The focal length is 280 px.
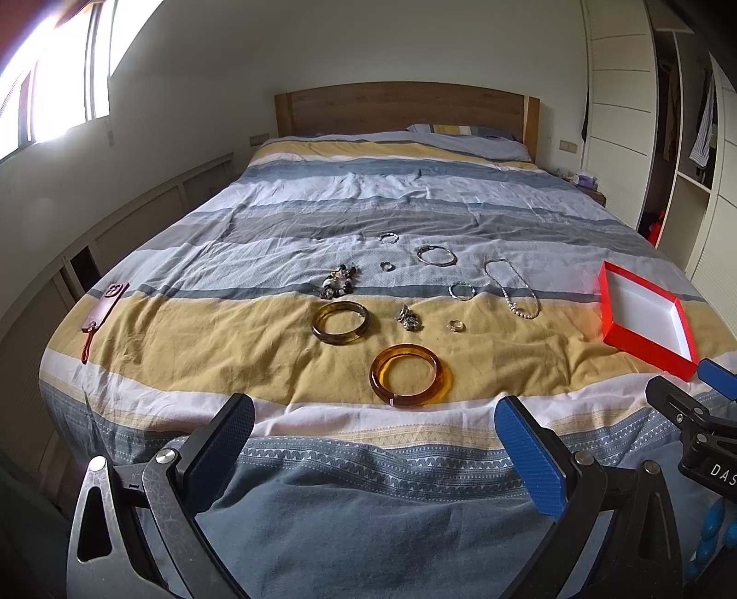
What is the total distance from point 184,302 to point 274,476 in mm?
357

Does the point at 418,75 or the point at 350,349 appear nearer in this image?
the point at 350,349

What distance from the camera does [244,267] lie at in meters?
0.481

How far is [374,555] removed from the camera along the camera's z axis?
0.429 ft

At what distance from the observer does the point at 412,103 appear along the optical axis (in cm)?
151.1

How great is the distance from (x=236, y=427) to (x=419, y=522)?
5.84 inches

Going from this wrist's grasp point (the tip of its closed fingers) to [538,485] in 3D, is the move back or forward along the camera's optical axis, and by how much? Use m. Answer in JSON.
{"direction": "back", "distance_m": 0.065}

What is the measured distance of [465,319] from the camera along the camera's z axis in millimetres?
360

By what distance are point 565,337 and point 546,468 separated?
1.120 ft

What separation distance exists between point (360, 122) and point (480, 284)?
5.748ft

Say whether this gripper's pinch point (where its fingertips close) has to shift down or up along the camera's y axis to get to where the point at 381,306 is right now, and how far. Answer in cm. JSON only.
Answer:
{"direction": "up", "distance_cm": 4.6}

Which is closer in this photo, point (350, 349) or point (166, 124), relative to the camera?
point (350, 349)

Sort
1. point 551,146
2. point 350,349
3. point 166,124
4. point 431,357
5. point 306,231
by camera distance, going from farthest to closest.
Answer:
1. point 551,146
2. point 166,124
3. point 306,231
4. point 350,349
5. point 431,357

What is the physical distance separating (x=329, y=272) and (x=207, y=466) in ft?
1.355

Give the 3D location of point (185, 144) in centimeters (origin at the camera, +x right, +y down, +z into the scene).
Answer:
(-120.6, -107.9, 127.0)

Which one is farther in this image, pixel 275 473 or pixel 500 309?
pixel 500 309

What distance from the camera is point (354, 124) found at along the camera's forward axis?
1.627 metres

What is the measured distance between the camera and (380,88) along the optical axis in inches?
57.52

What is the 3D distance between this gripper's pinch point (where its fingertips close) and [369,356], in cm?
18.9

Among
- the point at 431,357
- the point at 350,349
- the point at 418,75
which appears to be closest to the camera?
the point at 431,357

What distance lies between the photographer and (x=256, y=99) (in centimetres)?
152.6

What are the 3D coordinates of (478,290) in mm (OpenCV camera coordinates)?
(158, -37, 413)

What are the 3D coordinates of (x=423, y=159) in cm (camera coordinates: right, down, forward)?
(24.1, -77.1, 125.7)

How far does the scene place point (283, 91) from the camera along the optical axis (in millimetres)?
1498

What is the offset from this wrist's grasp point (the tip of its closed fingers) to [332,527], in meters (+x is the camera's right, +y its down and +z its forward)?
(-0.028, 0.105, 0.016)

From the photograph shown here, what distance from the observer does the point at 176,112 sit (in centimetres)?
107.6

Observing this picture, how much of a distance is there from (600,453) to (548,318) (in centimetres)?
21.3
